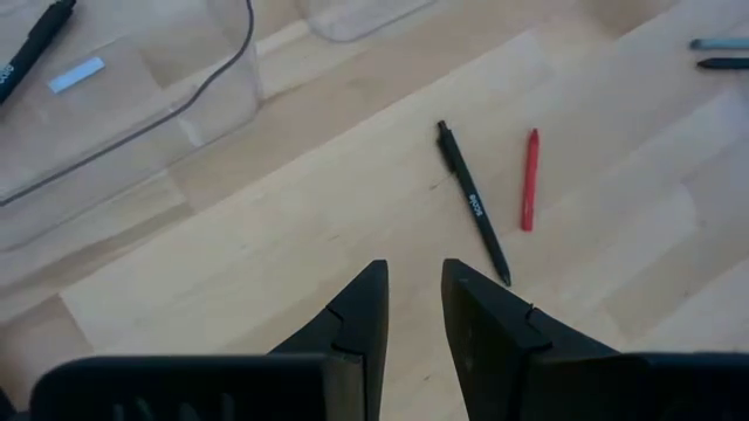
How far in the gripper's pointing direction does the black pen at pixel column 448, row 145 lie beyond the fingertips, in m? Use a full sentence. Only counting the approach direction, the black pen at pixel column 448, row 145 is forward of the fingertip plane by 0.214 m.
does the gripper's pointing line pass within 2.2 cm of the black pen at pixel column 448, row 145 Nope.
